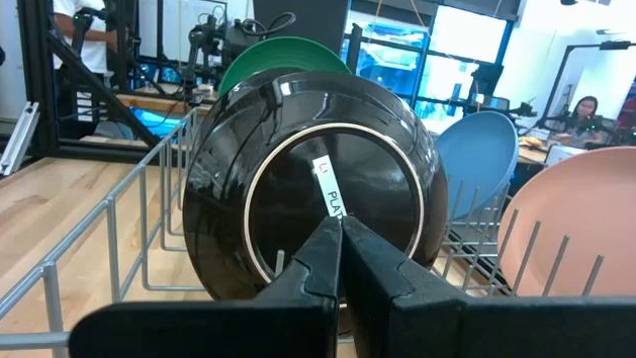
### The round pale pink plate @ (582, 229) vs the white papery label @ (330, 196): is the first one nearer the camera? (Y/N)
N

### how far away is the round light blue plate @ (481, 159) from the camera in this shot
Report lengths in cm. Roughly is fine. Reply in plain English.
That's 50cm.

### Let me know the depth of the round dark orange-brown plate @ (250, 148). Report lengths in cm. Roughly is fine. Reply in plain English.
The camera is 21cm from the round dark orange-brown plate @ (250, 148).

### Of the surface at (548, 205) and the surface at (418, 56), which has the smaller depth? Reply in plain English.
I'd say the surface at (548, 205).

### depth from camera for the surface at (19, 234)
Report lengths in cm. Roughly is fine. Reply in plain English.
Close to 40cm.

### Looking at this photo, what's the depth of the surface at (567, 171)? Report lengths in cm. Roughly is fine. Reply in plain English.
Maybe 38cm.

